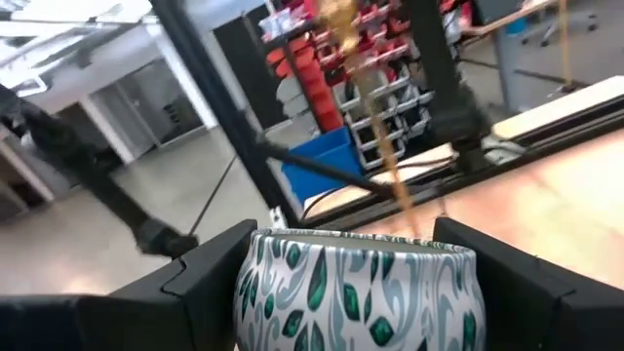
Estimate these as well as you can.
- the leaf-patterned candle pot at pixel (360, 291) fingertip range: 1.8 in
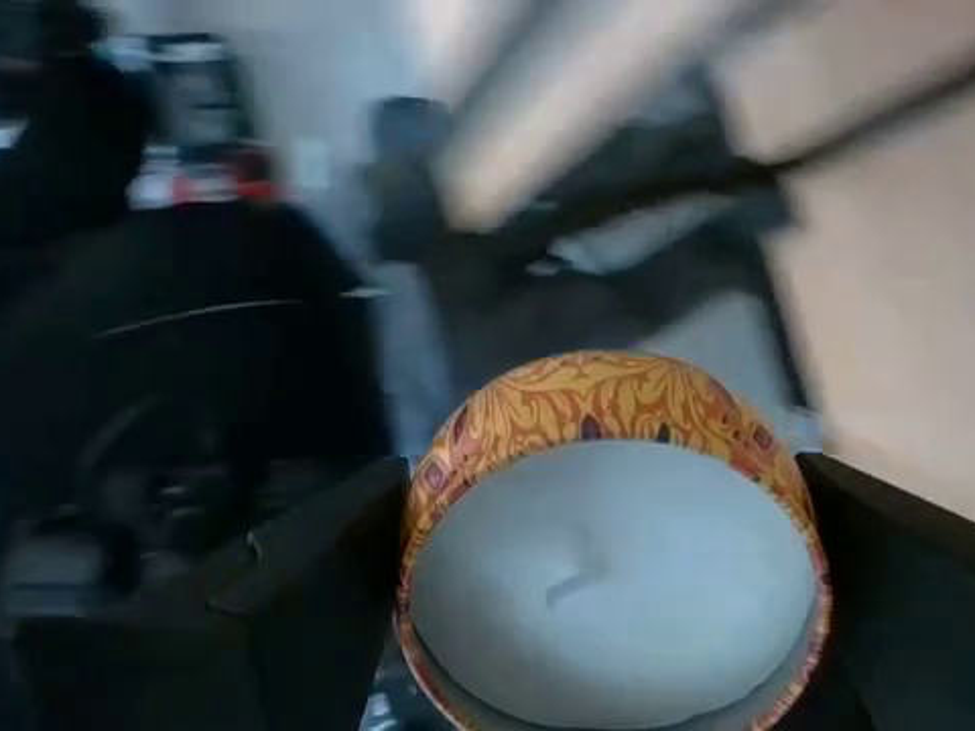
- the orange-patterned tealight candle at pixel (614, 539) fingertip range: 0.7 in
